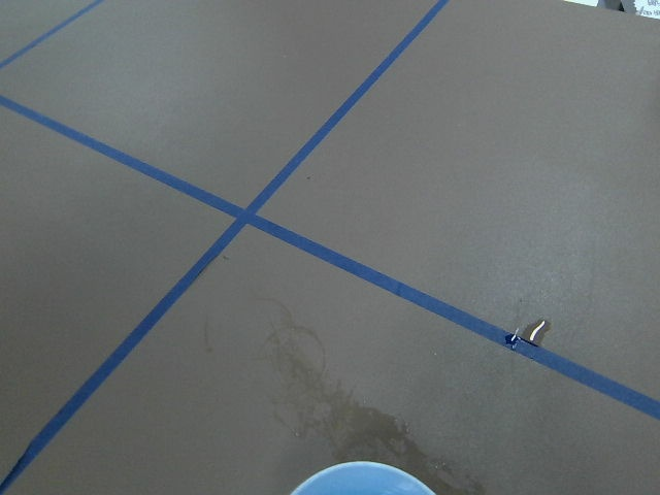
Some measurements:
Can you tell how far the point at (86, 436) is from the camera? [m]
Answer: About 0.303 metres.
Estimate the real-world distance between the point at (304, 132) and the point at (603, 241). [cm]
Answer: It's about 25.5 centimetres.
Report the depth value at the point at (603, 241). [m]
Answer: I'd estimate 0.335 metres.
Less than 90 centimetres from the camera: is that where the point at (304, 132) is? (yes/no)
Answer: yes
